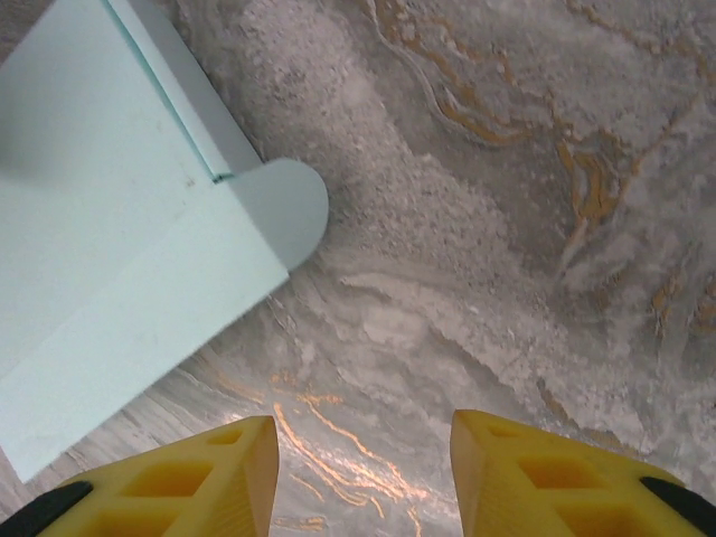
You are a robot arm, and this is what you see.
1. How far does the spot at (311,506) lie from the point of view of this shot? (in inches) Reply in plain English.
The camera is separated from the spot at (311,506) by 7.0 inches.
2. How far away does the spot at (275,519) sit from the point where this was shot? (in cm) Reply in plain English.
The distance from the camera to the spot at (275,519) is 18.4 centimetres.
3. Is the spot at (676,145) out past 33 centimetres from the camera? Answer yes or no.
no
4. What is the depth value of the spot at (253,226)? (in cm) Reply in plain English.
The estimated depth of the spot at (253,226) from the camera is 13.9 centimetres.
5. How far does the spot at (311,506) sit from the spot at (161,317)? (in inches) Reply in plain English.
The 3D distance between the spot at (161,317) and the spot at (311,506) comes to 3.9 inches.
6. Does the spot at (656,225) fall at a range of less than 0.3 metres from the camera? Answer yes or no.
yes
